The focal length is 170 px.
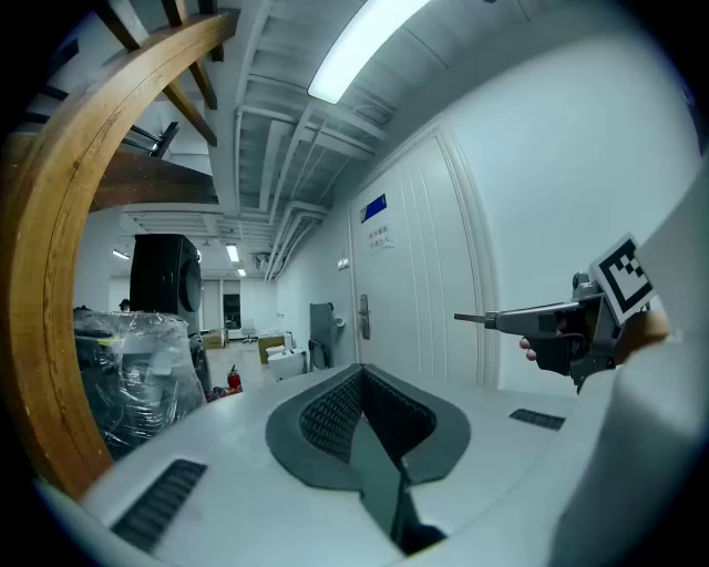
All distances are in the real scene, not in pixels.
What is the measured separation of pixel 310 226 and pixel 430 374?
2.227 meters

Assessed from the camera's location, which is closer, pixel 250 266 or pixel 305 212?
pixel 305 212

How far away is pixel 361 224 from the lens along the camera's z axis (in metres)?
1.324

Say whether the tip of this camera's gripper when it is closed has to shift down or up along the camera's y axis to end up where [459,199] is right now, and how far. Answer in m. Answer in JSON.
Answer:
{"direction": "up", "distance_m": 0.444}

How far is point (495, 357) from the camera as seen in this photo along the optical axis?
0.545 metres

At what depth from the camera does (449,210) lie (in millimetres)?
733

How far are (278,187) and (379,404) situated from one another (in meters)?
1.917

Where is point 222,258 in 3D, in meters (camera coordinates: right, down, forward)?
(-2.998, -0.518, 3.055)

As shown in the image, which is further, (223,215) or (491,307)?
(223,215)

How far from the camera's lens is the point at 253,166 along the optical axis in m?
1.417

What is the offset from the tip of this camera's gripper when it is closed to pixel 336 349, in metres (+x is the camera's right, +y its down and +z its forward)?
(-0.257, 0.682, 1.634)

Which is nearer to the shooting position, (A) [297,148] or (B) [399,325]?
(B) [399,325]

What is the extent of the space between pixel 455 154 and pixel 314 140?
1.010 metres

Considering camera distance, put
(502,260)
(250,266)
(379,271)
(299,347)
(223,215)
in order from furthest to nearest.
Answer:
(250,266), (299,347), (223,215), (379,271), (502,260)

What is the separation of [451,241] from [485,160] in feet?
1.366

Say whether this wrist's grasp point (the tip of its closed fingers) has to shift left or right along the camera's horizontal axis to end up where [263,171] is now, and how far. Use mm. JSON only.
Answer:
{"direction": "left", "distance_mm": 886}

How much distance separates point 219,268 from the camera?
336.2 cm

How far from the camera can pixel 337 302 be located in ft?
5.680

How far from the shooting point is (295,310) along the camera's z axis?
3198 mm

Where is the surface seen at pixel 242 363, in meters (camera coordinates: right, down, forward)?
(-2.721, 1.904, 3.207)

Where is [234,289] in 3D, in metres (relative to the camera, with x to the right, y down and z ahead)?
(-3.367, 0.201, 3.913)

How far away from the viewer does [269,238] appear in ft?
10.188

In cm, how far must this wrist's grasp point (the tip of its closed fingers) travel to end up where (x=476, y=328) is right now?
73.8

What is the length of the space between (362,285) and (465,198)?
89.5cm

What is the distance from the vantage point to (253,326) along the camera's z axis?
13.537ft

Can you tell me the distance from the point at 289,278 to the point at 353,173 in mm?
2731

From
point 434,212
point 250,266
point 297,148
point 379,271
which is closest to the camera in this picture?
point 434,212
